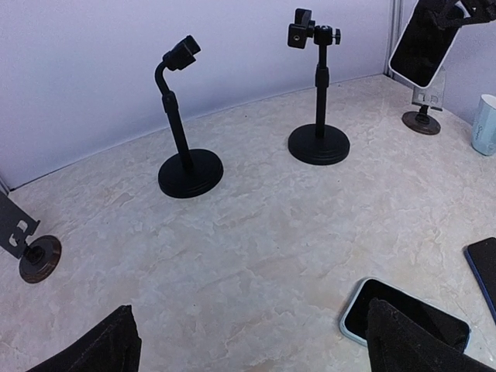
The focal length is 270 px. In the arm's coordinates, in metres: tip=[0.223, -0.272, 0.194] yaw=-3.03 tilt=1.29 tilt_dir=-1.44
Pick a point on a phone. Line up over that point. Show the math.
Phone: pixel (450, 329)
Going straight down, the gripper lands: below the image
Offset right in the image ≈ 0.204 m
Offset up in the image ≈ 0.014 m
Image right, in the arm's axes = (cos(yaw), sin(yaw)) = (cos(-3.03), sin(-3.03)) = (-0.994, -0.111)
Image up, in the arm's axes = (-sin(yaw), cos(yaw)) = (0.111, -0.994)
Move = offset right · image right + offset up · image up = 0.204 · (-0.994, -0.111) + 0.014 · (0.111, -0.994) = (-0.201, -0.037) m
Goal = tip + move = (0.223, -0.272) + (-0.201, -0.037) = (0.022, -0.309) m
Length of the move = √((-0.201)² + (-0.037)²) = 0.204 m
Lined up before the move (within 0.02 m)? 0.204 ≥ 0.02, so no
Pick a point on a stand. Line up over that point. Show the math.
Stand: pixel (318, 143)
Going straight down, the gripper lands: below the image
Offset right in the image ≈ 0.109 m
Offset up in the image ≈ 0.353 m
Image right, in the arm's axes = (cos(yaw), sin(yaw)) = (cos(-3.03), sin(-3.03)) = (-0.994, -0.111)
Image up, in the arm's axes = (-sin(yaw), cos(yaw)) = (0.111, -0.994)
Move = offset right · image right + offset up · image up = 0.109 · (-0.994, -0.111) + 0.353 · (0.111, -0.994) = (-0.069, -0.363) m
Goal = tip + move = (0.223, -0.272) + (-0.069, -0.363) = (0.154, -0.635) m
Length of the move = √((-0.069)² + (-0.363)²) = 0.369 m
Lined up before the move (within 0.02 m)? 0.369 ≥ 0.02, so no
